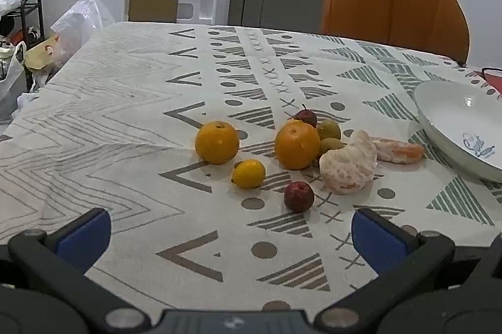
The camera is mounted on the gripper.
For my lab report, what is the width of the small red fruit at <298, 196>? About 2.5 cm.
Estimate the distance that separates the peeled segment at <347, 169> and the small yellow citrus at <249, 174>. About 8.6 cm.
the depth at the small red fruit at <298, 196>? About 28.6 cm.
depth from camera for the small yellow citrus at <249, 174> About 30.2 cm.
